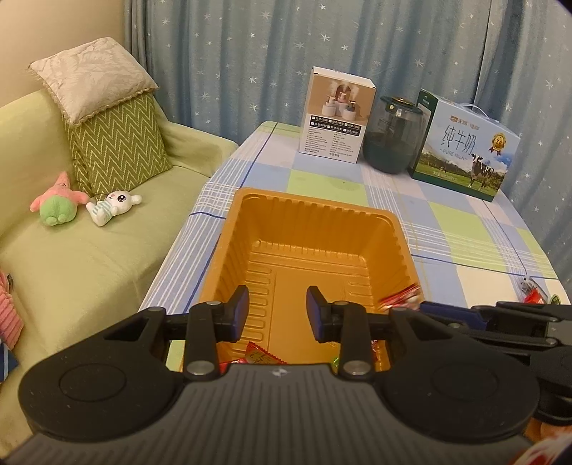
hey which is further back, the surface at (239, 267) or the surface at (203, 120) The surface at (203, 120) is deeper.
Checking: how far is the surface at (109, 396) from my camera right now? Around 0.042 metres.
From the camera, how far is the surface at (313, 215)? The camera is 0.340 metres from the surface at (313, 215).
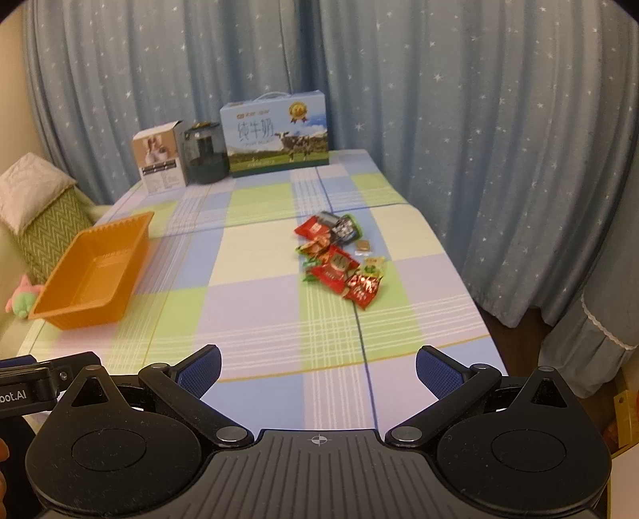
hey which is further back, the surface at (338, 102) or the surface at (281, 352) The surface at (338, 102) is deeper.
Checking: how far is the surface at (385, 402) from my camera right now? Around 0.296 metres.
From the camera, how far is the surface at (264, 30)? The camera is 0.654 metres from the surface at (264, 30).
